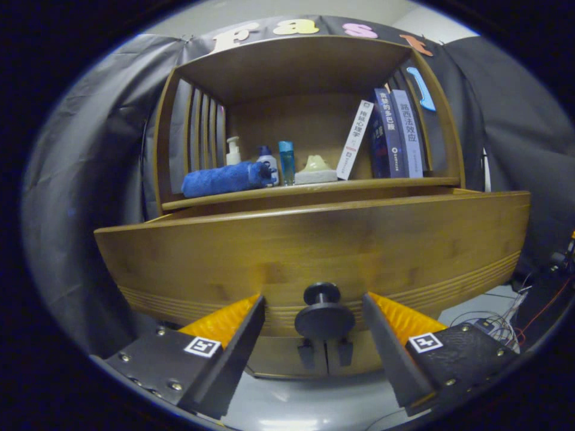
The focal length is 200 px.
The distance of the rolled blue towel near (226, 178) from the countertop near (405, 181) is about 0.305 meters.
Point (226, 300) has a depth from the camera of 0.145 meters.
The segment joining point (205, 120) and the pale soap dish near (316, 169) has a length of 0.398 meters.
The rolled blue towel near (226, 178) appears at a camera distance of 0.342 meters.
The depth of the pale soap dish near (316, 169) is 0.314 meters.
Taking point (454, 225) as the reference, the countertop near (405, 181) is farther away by 0.146 meters.
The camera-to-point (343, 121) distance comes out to 0.573 meters.
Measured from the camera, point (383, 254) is 0.123 meters away.
